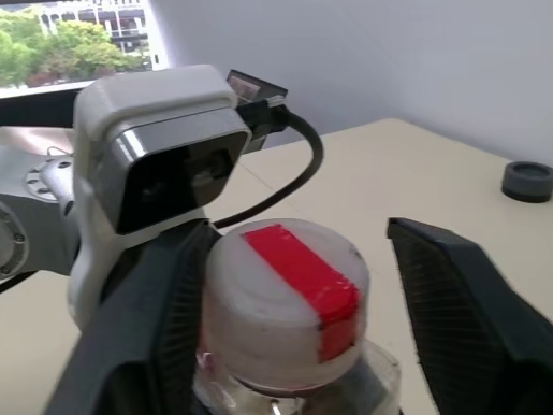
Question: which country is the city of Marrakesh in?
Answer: Marrakesh is in Morocco.

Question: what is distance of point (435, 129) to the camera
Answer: 81.9 centimeters

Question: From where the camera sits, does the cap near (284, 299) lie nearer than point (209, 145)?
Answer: yes

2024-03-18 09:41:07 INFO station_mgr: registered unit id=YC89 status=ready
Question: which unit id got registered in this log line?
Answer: The registered unit id is YC89.

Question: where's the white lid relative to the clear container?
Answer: The white lid is on top of the clear container.

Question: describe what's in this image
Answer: A close-up from a gripper camera shows a clear bottle with a white lid and red tape between two dark fingers, with a robot arm carrying a camera behind it and a small black round object off to the right.

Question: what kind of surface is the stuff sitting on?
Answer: It's a plain cream-coloured tabletop.

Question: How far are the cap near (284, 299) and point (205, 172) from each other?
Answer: 5.3 centimeters

